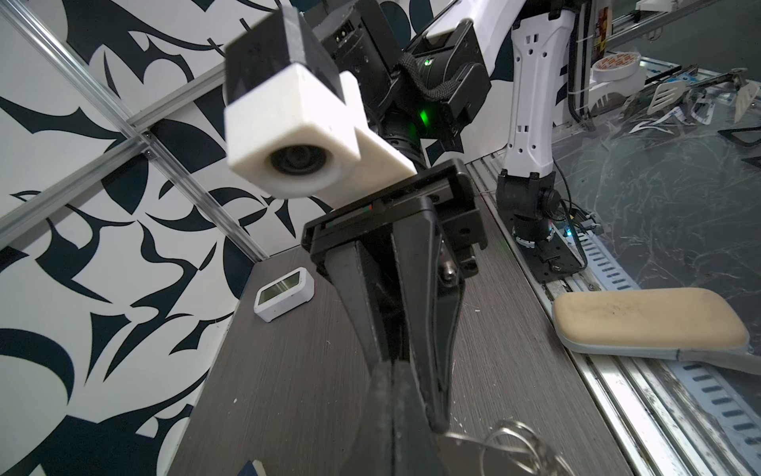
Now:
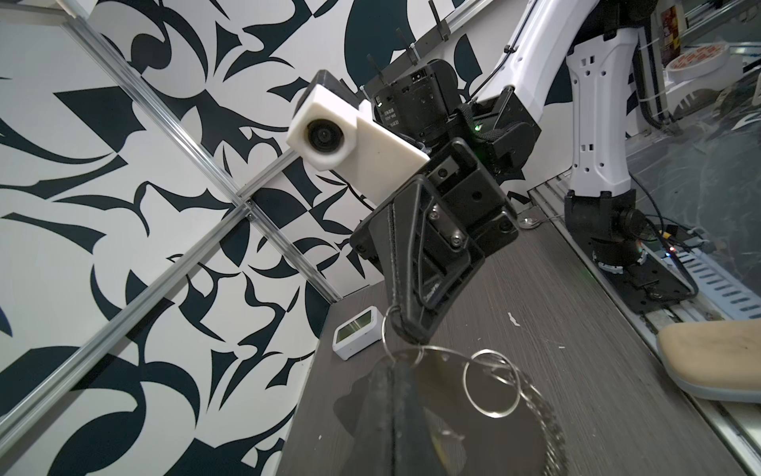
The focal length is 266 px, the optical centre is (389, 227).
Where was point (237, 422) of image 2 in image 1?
[129, 393]
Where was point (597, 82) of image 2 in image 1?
[538, 62]
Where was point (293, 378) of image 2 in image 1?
[205, 341]
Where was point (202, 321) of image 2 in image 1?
[76, 279]
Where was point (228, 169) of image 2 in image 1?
[114, 86]
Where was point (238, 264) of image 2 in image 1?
[131, 211]
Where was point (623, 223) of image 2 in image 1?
[545, 202]
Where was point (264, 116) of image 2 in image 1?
[167, 23]
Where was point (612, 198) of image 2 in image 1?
[539, 180]
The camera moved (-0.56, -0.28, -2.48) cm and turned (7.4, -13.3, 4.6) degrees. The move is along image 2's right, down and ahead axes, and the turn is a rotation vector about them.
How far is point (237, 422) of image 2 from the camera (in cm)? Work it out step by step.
Same point in image 1: (129, 393)
Lens distortion: small, but non-square pixels can throw off triangulation
Depth by eye ≈ 57.7 cm
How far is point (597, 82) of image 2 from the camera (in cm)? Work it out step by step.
Same point in image 1: (538, 62)
Lens distortion: small, but non-square pixels can throw off triangulation
Depth by eye ≈ 34.3 cm
